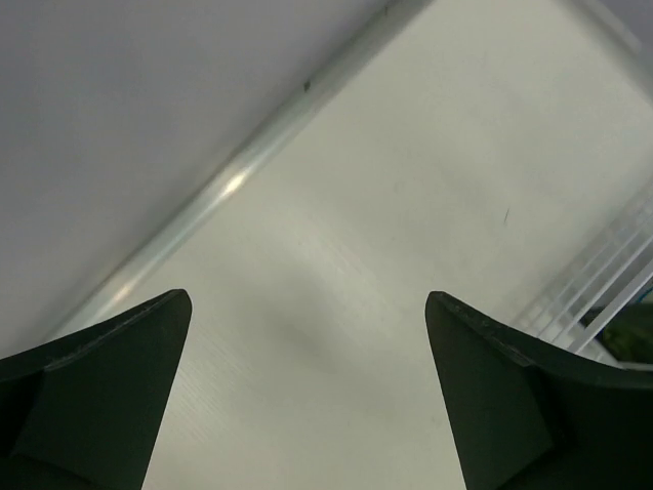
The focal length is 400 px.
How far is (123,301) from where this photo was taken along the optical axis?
0.354 m

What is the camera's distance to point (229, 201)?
37.3 centimetres

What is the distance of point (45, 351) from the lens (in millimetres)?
85

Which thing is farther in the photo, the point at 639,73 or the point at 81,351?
the point at 639,73

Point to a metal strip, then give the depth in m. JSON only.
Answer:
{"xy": [245, 168], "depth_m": 0.376}

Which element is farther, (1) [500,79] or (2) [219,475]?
(1) [500,79]

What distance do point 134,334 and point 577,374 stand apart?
0.334 feet

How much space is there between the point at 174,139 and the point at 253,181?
96 mm

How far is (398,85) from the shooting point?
0.396 meters

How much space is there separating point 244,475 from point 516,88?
1.473ft

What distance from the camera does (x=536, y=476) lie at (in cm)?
7.6

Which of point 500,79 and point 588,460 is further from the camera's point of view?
point 500,79

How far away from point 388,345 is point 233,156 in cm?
22.4

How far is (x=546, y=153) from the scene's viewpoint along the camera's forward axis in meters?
0.399

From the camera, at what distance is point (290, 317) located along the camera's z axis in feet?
1.191

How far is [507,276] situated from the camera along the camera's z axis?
15.06 inches

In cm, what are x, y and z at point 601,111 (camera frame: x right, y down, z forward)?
(28.0, -13.6, 40.8)

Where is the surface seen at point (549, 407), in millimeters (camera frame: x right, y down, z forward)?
(39, 28, 69)
